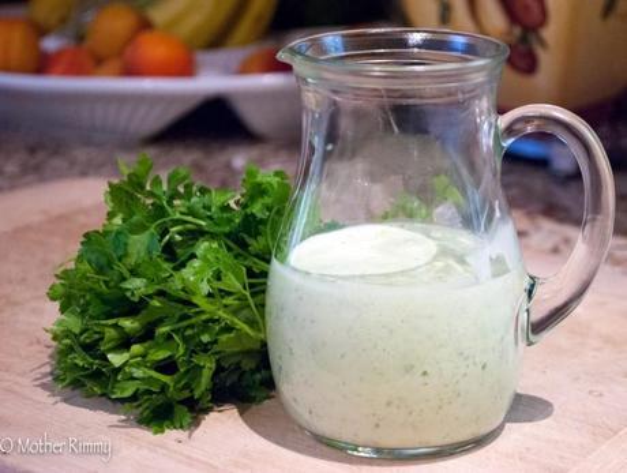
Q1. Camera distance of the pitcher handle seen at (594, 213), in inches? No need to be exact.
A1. 31 in

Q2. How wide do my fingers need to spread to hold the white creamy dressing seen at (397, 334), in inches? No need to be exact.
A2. 4 in

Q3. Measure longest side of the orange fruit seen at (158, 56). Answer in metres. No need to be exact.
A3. 0.05 m

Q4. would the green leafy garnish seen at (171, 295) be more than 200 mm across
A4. no

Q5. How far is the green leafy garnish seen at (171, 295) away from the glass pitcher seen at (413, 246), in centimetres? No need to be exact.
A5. 11 cm

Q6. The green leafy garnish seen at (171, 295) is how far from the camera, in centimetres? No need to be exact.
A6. 80 cm

